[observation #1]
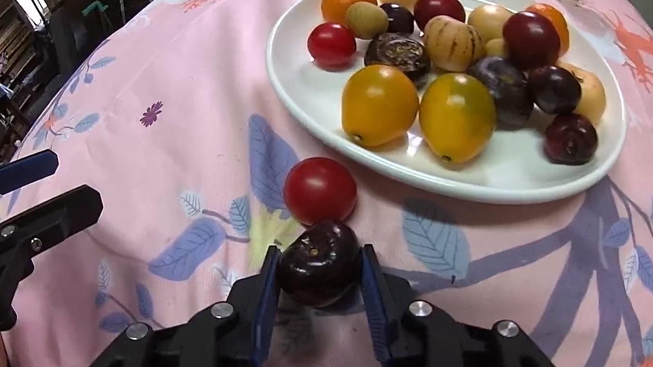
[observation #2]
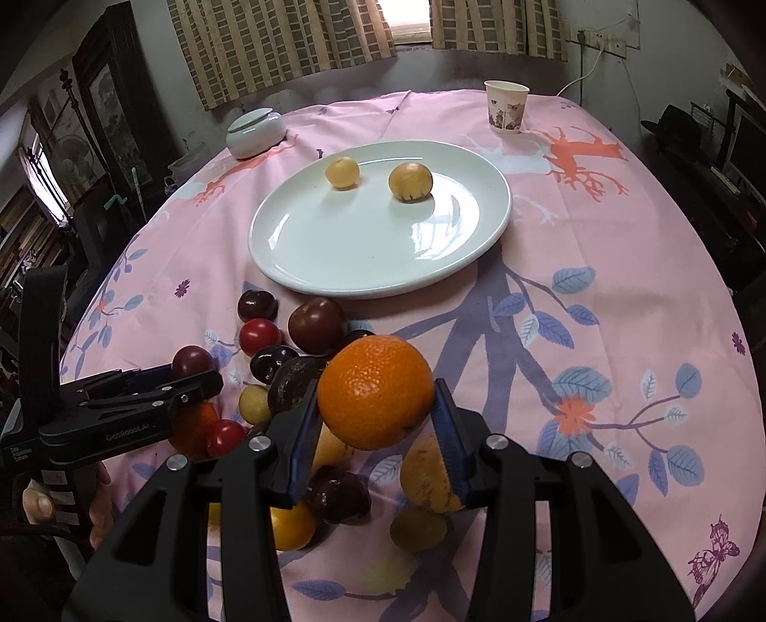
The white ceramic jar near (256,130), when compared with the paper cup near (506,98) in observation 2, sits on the left.
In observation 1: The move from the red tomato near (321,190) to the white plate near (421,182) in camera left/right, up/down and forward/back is 4 cm right, 0 cm up and 2 cm back.
